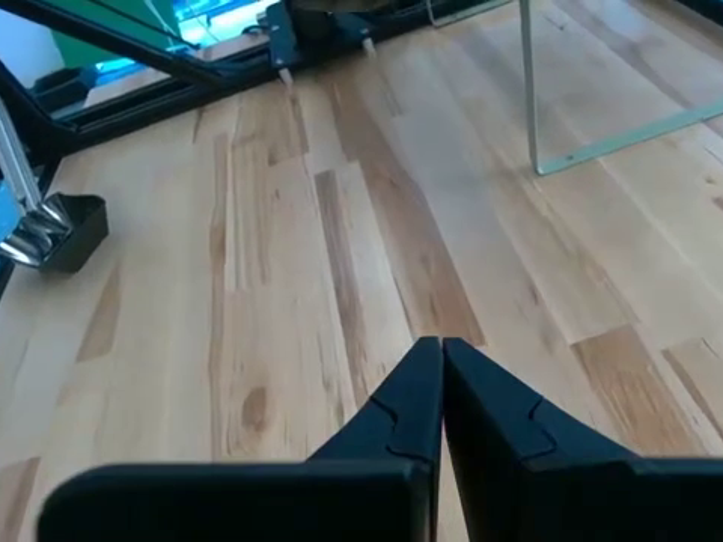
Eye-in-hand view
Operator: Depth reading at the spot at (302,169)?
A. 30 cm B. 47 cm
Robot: B.
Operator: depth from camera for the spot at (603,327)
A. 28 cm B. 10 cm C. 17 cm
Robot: A.
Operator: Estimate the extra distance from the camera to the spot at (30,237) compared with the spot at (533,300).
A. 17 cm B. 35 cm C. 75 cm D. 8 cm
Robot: A.
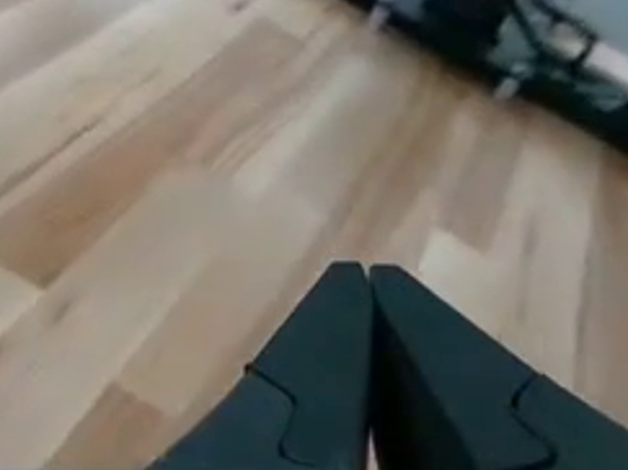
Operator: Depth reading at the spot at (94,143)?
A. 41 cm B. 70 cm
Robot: A.
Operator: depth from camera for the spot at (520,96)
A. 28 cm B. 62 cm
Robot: B.
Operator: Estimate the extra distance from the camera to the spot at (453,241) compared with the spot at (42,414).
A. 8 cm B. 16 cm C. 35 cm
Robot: B.
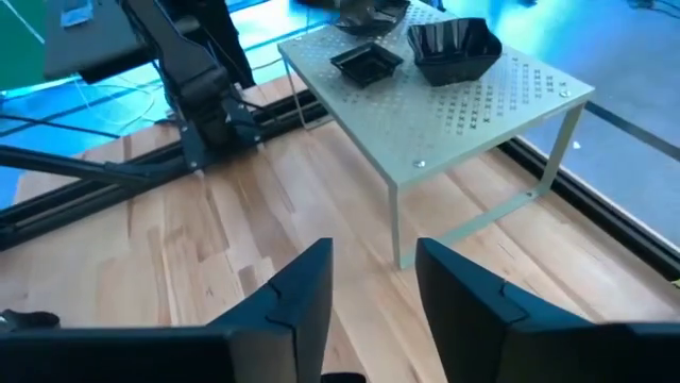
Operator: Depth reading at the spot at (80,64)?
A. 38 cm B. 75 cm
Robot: B.
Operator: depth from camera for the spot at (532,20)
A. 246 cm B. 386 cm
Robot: A.
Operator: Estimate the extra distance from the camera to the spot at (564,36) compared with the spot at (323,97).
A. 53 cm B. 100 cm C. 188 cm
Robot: C.
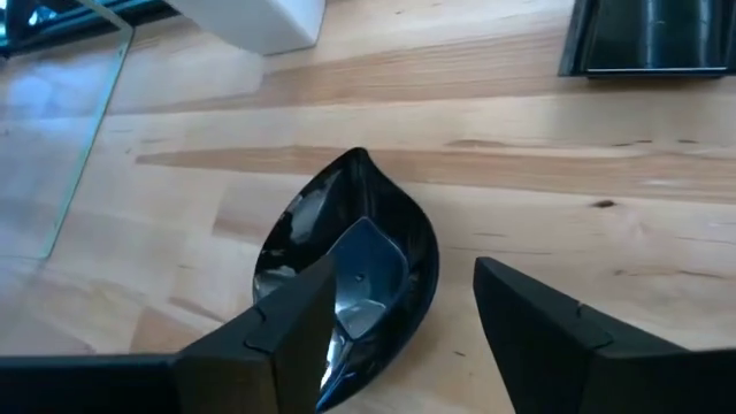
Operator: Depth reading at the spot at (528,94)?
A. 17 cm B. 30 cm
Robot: A.
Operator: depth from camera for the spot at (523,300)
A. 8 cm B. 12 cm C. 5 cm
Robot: A.
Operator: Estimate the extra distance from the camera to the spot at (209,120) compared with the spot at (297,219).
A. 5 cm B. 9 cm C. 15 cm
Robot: B.
